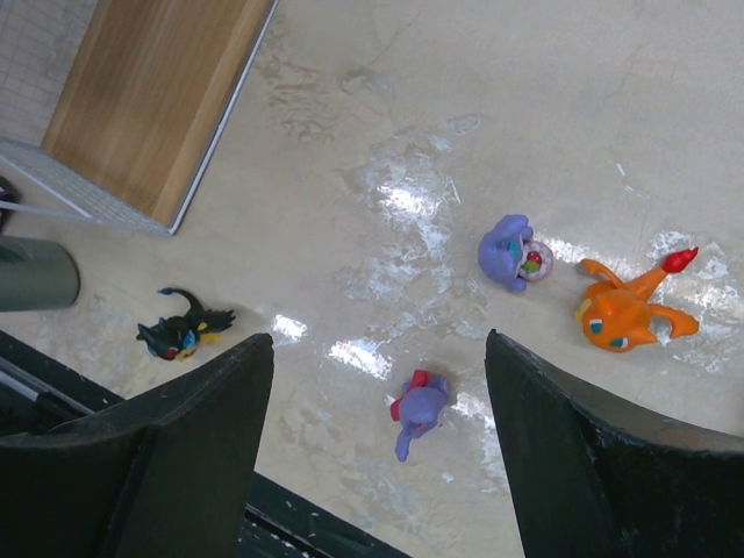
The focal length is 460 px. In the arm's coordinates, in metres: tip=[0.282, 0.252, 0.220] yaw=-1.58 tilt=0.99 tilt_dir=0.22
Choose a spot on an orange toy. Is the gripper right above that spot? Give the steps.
Orange toy: pixel (616, 314)
Where the gripper would land: (467, 330)
Error right in the image ≈ 0.093 m
Error up in the image ≈ 0.011 m
Image right, in the arm's axes = (cos(yaw), sin(yaw)) = (cos(-1.58), sin(-1.58)) = (-0.009, -1.000)
Image up, in the arm's axes = (-sin(yaw), cos(yaw)) = (1.000, -0.009)
Move = error right · image right + error up · image up = 0.093 · (-0.009, -1.000) + 0.011 · (1.000, -0.009) = (0.010, -0.093) m
New position = tip + move = (0.282, 0.252) + (0.010, -0.093) = (0.292, 0.159) m
Length of the move = √(0.010² + (-0.093)²) = 0.094 m
Lined up (within 0.02 m)? 0.094 ≥ 0.02, so no
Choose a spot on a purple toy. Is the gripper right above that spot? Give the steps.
Purple toy: pixel (507, 267)
Where the gripper would land: (467, 330)
Error right in the image ≈ 0.035 m
Error up in the image ≈ 0.037 m
Image right, in the arm's axes = (cos(yaw), sin(yaw)) = (cos(-1.58), sin(-1.58)) = (-0.009, -1.000)
Image up, in the arm's axes = (-sin(yaw), cos(yaw)) = (1.000, -0.009)
Move = error right · image right + error up · image up = 0.035 · (-0.009, -1.000) + 0.037 · (1.000, -0.009) = (0.037, -0.035) m
New position = tip + move = (0.282, 0.252) + (0.037, -0.035) = (0.319, 0.217) m
Length of the move = √(0.037² + (-0.035)²) = 0.051 m
Lined up (within 0.02 m)? 0.051 ≥ 0.02, so no
